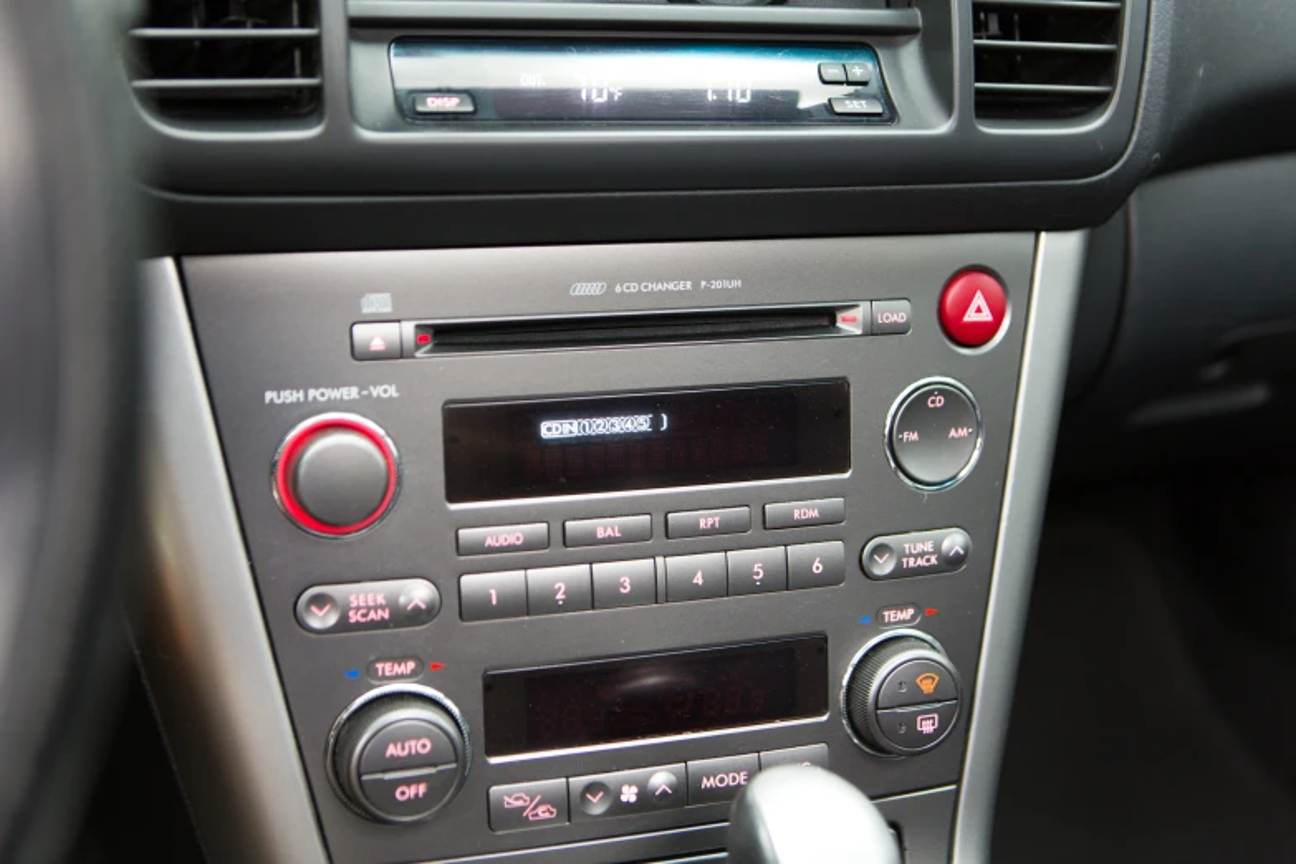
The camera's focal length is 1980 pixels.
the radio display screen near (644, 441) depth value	55.2 cm
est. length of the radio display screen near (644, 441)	11.3 cm
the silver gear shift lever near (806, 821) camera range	51.9 cm
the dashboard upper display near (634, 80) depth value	52.9 cm
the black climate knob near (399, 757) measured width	3.8 cm
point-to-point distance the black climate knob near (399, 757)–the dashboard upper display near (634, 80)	19.5 cm
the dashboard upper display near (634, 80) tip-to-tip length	13.0 cm
